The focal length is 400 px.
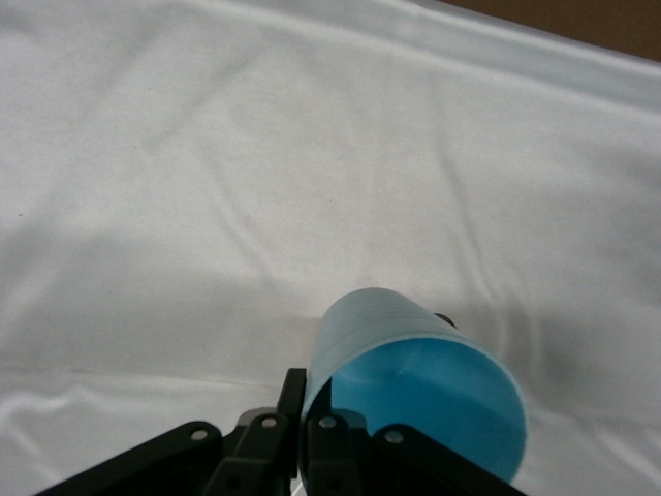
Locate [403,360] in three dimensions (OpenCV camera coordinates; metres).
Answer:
(0.036, 0.056, 0.208)

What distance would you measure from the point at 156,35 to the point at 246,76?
7.7 cm

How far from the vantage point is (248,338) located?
0.337 meters

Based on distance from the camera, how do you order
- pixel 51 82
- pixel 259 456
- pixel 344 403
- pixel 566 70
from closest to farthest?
1. pixel 259 456
2. pixel 344 403
3. pixel 51 82
4. pixel 566 70

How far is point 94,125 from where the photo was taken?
31.6 cm

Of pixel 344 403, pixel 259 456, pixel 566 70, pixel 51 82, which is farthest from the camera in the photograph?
pixel 566 70

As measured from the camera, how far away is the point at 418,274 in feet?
1.150

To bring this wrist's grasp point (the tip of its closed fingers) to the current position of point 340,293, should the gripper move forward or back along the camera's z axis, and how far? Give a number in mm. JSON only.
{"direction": "forward", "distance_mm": 179}

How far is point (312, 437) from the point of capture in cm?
11.1

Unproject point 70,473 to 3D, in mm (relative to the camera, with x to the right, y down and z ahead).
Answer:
(-216, 182, 327)

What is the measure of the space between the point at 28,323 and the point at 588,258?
48.5cm

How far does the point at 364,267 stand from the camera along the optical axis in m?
0.345

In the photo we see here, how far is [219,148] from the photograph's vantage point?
327 millimetres

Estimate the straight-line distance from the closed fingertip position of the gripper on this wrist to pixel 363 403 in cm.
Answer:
4.2

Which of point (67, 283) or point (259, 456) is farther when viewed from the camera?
point (67, 283)

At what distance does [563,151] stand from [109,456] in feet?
1.551

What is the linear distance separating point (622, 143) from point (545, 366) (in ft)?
0.713

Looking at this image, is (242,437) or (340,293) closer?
(242,437)

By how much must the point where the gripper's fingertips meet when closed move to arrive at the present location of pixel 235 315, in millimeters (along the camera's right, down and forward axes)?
(-71, -9, 171)

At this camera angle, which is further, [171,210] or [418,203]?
[418,203]

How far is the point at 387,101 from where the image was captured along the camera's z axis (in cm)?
34.0

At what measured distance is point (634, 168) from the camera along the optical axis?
0.368m

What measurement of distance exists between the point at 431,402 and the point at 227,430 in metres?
0.223

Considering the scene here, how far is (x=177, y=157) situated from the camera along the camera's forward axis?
0.324m

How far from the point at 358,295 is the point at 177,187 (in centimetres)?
20.3

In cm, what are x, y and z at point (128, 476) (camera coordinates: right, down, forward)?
(-4.8, 5.2, 9.3)

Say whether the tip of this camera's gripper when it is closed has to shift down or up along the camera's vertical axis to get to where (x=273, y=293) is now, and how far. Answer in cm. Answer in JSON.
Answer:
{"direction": "up", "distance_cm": 2.7}
